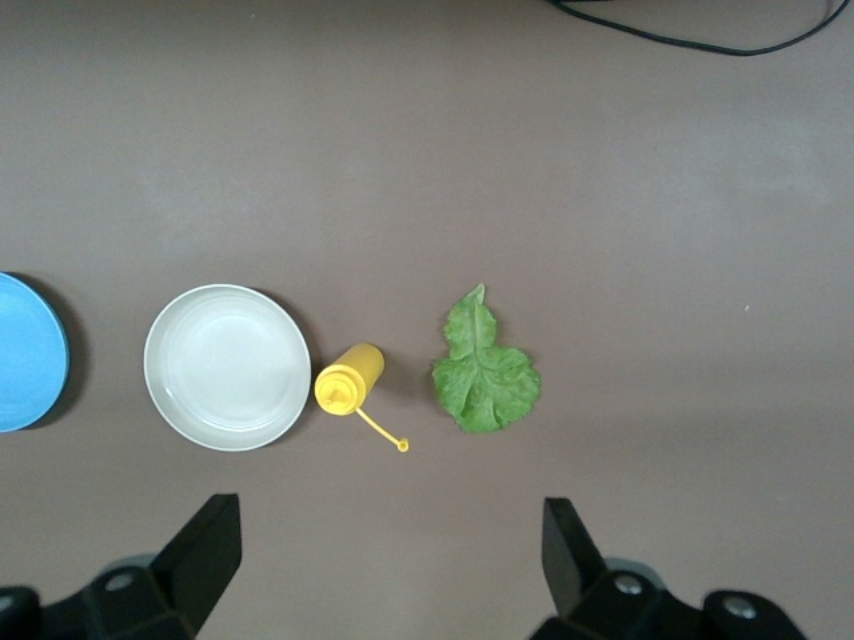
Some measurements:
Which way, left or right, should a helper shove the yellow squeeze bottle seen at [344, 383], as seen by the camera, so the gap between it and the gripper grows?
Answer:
left
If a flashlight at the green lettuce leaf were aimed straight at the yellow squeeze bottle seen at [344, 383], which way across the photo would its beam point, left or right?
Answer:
left
